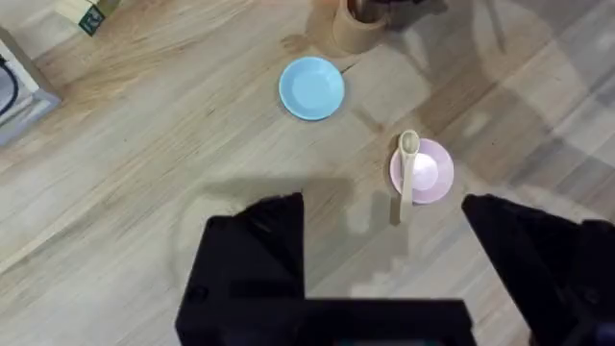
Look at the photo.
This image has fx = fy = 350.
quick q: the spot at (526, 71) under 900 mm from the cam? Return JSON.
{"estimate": true}
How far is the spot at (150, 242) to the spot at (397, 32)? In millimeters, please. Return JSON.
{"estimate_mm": 398}
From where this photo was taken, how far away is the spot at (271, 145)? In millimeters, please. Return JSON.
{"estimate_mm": 421}
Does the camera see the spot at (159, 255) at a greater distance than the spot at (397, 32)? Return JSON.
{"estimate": false}
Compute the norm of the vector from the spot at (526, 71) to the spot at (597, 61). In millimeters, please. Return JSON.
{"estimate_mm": 106}
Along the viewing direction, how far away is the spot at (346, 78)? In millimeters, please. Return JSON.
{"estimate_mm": 440}
